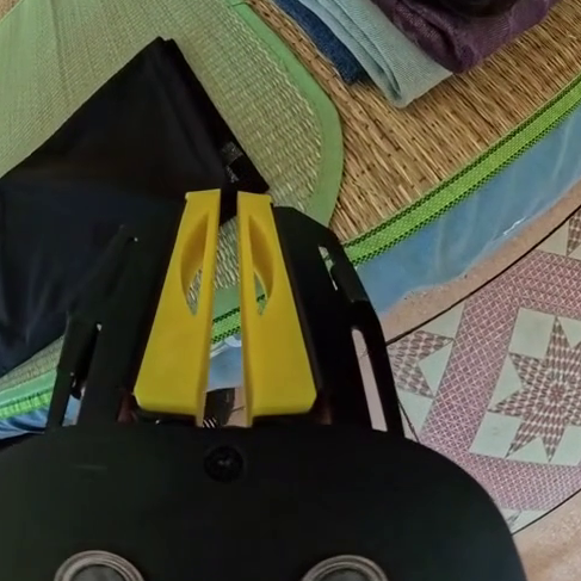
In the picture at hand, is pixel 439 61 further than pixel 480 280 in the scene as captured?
No

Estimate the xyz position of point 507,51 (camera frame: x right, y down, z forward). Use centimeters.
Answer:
(20.3, -18.8, 21.5)

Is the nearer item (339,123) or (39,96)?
(339,123)

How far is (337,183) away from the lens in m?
0.253

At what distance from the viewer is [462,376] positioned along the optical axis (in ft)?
2.952

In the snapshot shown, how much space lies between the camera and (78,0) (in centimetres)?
35.0

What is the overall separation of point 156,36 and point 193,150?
192mm

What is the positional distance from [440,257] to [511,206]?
8.1 cm

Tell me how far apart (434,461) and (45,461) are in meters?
0.068

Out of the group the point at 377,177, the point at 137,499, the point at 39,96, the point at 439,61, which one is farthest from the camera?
the point at 39,96

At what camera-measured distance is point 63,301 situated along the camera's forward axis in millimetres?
313

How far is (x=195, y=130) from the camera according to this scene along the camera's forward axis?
0.929ft

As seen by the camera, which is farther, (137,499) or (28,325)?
(28,325)

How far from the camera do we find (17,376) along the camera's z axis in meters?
0.330

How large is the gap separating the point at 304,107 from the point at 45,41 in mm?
517

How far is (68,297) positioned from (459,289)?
91.7cm

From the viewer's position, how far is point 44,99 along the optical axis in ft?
1.168

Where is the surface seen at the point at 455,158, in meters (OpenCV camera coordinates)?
(0.129, -0.093, 0.231)

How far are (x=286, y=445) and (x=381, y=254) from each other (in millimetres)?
211

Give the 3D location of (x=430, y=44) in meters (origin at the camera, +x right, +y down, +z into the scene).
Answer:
(0.106, -0.159, 0.183)

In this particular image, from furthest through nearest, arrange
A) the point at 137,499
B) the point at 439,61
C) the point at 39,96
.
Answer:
the point at 39,96 > the point at 439,61 > the point at 137,499

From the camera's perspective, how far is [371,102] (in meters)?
0.252

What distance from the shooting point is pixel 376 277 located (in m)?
0.268
